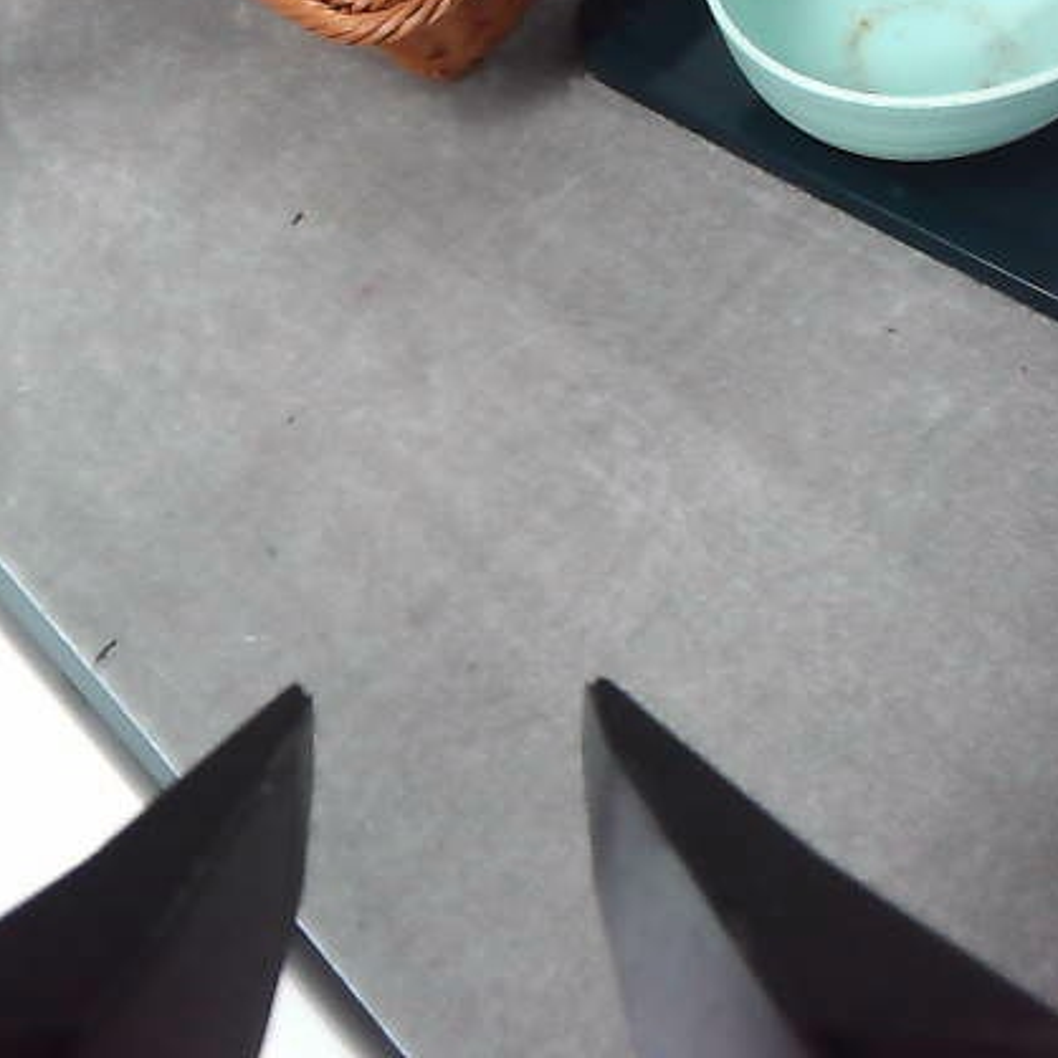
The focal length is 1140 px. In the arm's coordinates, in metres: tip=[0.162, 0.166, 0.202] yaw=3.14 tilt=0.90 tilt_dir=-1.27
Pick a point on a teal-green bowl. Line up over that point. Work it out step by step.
Teal-green bowl: pixel (920, 1)
Going straight down, the gripper lands at: (703, 896)
Offset right in the image ≈ 0.091 m
Offset up in the image ≈ 0.248 m
Image right, in the arm's axes = (cos(yaw), sin(yaw)) = (cos(3.14), sin(3.14)) = (-1.000, 0.002)
Image up, in the arm's axes = (-sin(yaw), cos(yaw)) = (-0.002, -1.000)
Move = offset right × image right + offset up × image up = 0.091 × (-1.000, 0.002) + 0.248 × (-0.002, -1.000) = (-0.091, -0.248) m
Goal = tip + move = (0.162, 0.166) + (-0.091, -0.248) = (0.071, -0.082) m
Length of the move = √((-0.091)² + (-0.248)²) = 0.264 m
Lined up before moving (within 0.02 m)? 0.264 ≥ 0.02, so no
